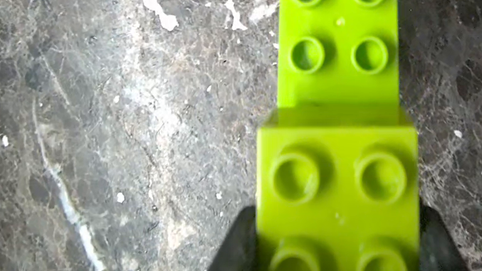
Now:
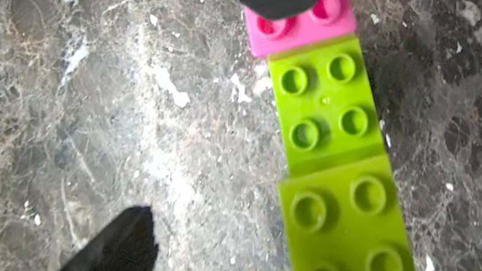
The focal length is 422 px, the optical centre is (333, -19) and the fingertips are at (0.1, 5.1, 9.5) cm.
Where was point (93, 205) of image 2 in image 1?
[67, 129]
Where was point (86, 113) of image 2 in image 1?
[62, 31]
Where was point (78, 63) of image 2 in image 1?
out of view
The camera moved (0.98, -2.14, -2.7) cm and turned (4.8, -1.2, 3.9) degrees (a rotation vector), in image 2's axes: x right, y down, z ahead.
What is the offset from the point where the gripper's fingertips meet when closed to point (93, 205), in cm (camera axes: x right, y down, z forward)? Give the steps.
Match in image 1: (67, 129)
Lens distortion: small, but non-square pixels can throw off triangulation
Depth by eye ≈ 25.5 cm
Right of the camera ≈ -14.5 cm
Down from the camera ≈ 12.6 cm
From the fingertips = (right, down, depth) - fingertips = (-14.5, 12.6, 25.5) - (0.1, 5.1, 9.5) = (-14.6, 7.5, 16.0) cm
Between the fingers? no
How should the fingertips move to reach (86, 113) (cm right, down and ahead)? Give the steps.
Match in image 1: (62, 31)
Lens distortion: small, but non-square pixels can throw off triangulation
Depth by eye ≈ 26.7 cm
Right of the camera ≈ -15.6 cm
Down from the camera ≈ 7.8 cm
From the fingertips = (right, down, depth) - fingertips = (-15.6, 7.8, 26.7) - (0.1, 5.1, 9.5) = (-15.7, 2.7, 17.2) cm
Between the fingers? no
